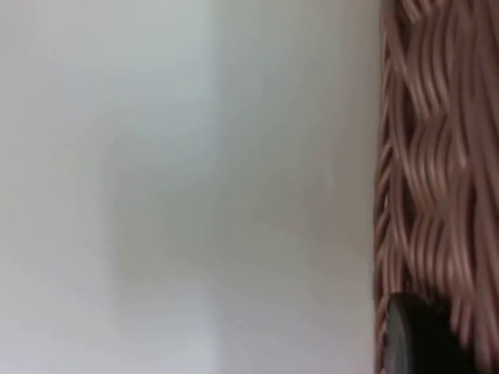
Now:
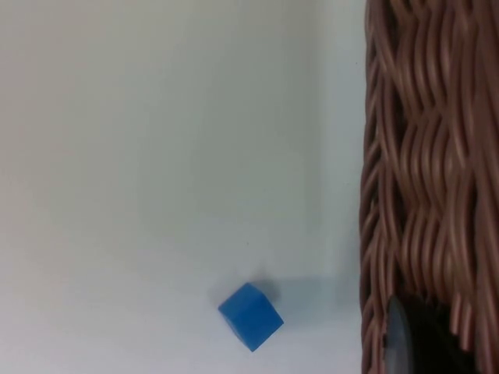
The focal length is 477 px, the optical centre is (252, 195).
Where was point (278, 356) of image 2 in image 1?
out of view
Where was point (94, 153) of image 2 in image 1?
out of view
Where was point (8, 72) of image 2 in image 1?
out of view
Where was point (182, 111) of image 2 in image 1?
out of view
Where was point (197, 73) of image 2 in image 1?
out of view
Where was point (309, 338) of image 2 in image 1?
out of view
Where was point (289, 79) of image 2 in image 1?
out of view
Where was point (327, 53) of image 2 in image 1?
out of view
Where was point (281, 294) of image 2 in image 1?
out of view
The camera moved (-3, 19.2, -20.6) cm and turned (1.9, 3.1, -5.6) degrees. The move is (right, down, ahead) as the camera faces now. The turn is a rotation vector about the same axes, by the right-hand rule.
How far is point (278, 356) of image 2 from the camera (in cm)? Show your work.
Same point in image 1: out of view, so can't triangulate
Estimated depth ≈ 36.5 cm
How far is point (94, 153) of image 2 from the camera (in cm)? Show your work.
Same point in image 1: out of view, so can't triangulate
Estimated depth ≈ 30.5 cm
